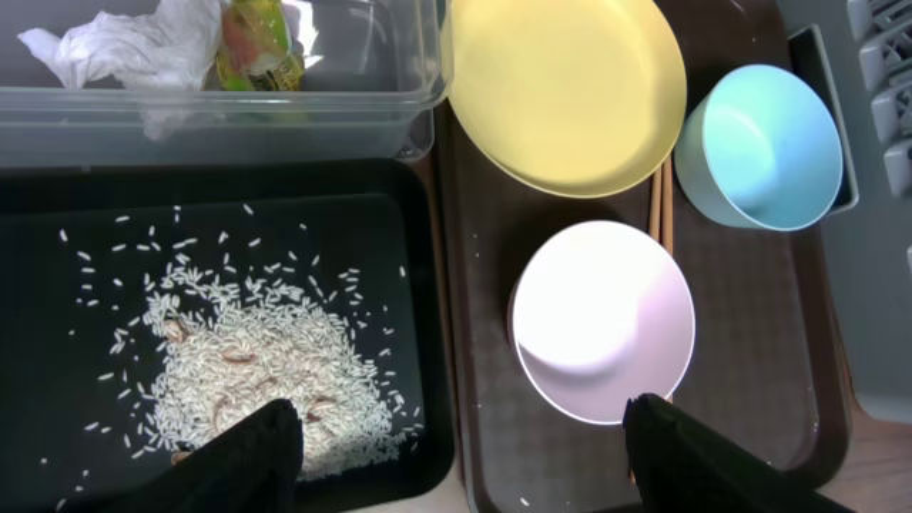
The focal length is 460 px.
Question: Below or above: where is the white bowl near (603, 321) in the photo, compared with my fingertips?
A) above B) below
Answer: A)

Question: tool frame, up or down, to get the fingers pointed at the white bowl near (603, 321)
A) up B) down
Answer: B)

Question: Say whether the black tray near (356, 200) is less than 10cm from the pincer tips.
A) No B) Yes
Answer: A)

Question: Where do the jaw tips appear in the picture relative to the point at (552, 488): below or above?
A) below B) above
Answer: B)

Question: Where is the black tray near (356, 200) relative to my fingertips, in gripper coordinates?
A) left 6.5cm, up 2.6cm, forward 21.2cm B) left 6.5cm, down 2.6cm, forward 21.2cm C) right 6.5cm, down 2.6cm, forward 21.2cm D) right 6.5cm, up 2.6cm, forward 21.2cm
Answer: B)

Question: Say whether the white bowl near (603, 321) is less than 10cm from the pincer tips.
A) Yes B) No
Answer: B)

